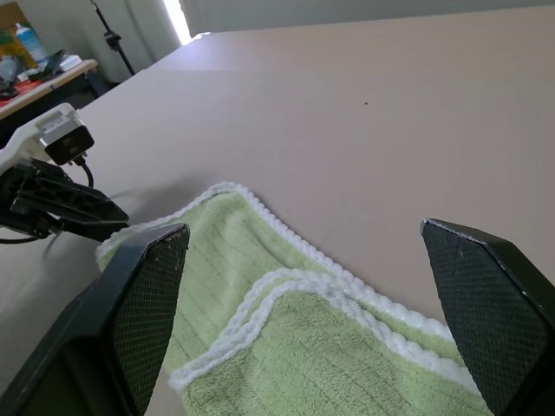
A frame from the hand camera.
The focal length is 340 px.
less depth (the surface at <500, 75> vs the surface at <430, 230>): The surface at <430, 230>.
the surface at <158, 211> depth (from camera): 34.7 centimetres.
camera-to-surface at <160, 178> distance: 39.8 centimetres.
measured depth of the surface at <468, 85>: 35.0 centimetres.
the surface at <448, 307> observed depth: 8.7 centimetres.
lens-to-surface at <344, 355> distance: 18.8 centimetres.
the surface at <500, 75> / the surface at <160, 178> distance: 38.1 centimetres.
